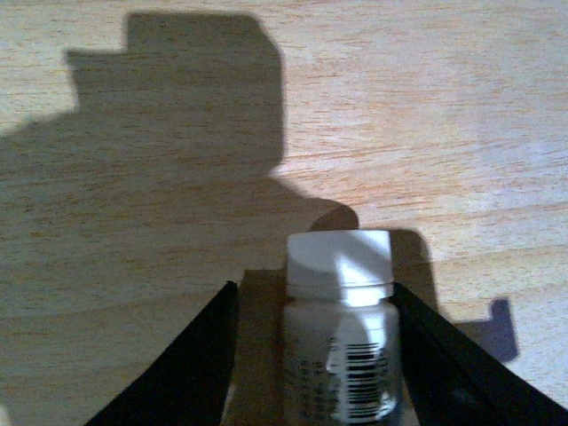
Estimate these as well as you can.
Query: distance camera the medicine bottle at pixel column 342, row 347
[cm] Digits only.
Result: 7.8
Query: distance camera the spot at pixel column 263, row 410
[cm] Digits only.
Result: 10.4
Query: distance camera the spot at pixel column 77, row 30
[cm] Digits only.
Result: 10.9
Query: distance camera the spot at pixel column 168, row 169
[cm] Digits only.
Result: 10.8
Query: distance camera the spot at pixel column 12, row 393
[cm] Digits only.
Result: 9.8
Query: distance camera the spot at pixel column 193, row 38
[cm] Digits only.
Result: 11.2
